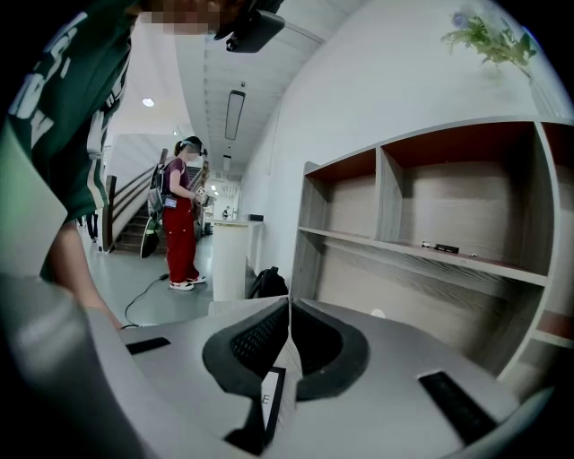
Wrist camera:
Q1. Between the spot at 397,217 and the white counter seen at 232,255, what's the distance, in mm? Answer in JSON.
A1. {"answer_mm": 1116}

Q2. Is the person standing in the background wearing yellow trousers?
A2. No, they are red.

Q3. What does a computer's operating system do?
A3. It manages the computer's hardware and lets other programs run.

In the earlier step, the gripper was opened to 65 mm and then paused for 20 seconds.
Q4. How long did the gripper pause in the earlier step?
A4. 20 seconds

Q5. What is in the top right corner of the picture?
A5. It is a plant with green leaves and bluish flowers.

Q6. What depth would a depth sensor at the camera report for the white counter seen at 232,255, in mm? Answer in JSON.
A6. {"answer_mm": 1080}

Q7. How far is the spot at 247,241 from the spot at 238,240, in mm? Answer in JSON.
A7. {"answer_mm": 104}

Q8. I'd like the distance from the camera to the spot at 393,259. Give it in mm. Answer in JSON.
A8. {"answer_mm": 305}

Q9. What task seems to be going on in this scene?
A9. Handling small items near a shelf

